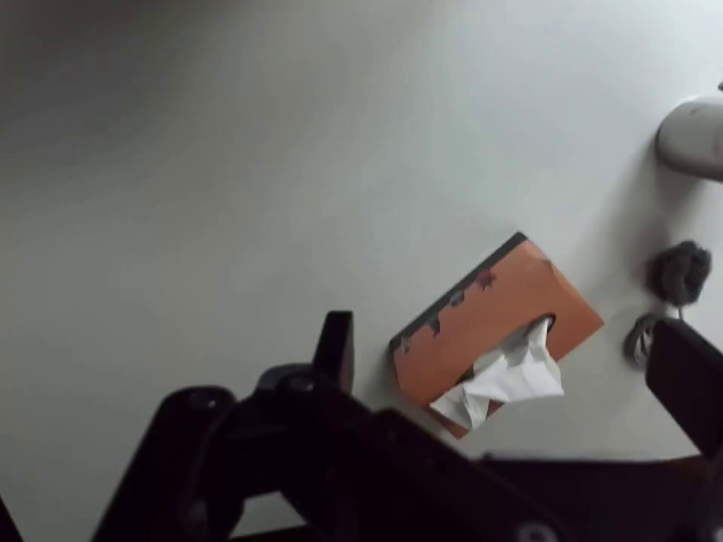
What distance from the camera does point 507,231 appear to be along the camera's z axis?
0.730 meters

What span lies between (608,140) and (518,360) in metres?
0.315

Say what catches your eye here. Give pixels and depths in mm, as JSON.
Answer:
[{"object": "tissue", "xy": [518, 380], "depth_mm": 595}, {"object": "white table", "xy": [217, 226], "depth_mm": 708}, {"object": "box", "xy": [480, 325], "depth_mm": 634}]

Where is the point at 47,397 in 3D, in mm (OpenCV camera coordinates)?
(-423, 172, 780)

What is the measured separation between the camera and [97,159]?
2.201ft

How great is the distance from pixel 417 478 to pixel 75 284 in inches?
29.16

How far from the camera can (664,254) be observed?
0.754m

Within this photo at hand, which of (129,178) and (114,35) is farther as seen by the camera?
(129,178)

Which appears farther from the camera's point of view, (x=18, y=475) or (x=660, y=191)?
(x=18, y=475)

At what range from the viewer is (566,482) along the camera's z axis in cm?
8.8

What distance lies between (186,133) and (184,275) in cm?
18.0

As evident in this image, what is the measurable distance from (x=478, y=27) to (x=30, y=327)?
2.204ft

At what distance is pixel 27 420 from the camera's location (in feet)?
2.599

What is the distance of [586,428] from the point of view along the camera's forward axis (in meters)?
0.860

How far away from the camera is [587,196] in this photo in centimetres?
71.9

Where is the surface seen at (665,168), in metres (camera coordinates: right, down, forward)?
(0.405, -0.137, 0.710)

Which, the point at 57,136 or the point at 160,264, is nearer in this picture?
the point at 57,136

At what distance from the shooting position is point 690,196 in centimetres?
72.7
